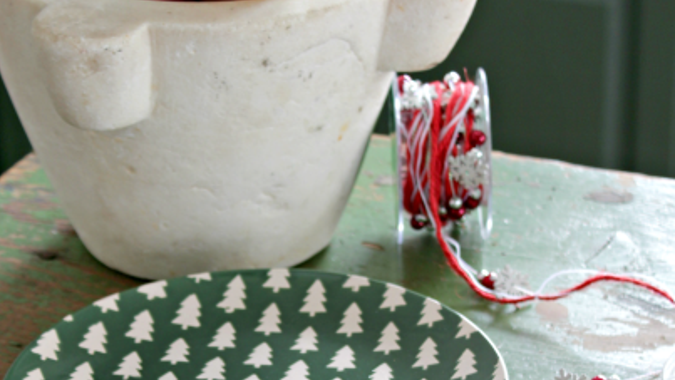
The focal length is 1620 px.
Q: What would the ribbon spool measure tip to tip?
A: Probably 7.7 cm.
Q: open gripper how much for the ribbon spool?
A: About 5.1 cm.
Q: Say the depth of the ribbon spool.
A: Close to 86.9 cm.
